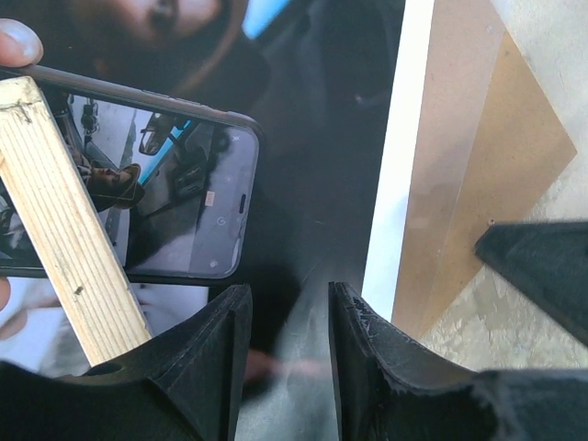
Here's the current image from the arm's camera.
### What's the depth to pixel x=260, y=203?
16.2 centimeters

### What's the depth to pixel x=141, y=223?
14.5 centimeters

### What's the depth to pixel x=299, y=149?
17.0 centimeters

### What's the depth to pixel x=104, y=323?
11.8 centimeters

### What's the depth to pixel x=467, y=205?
20.3 centimeters

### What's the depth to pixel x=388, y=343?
8.7 centimeters

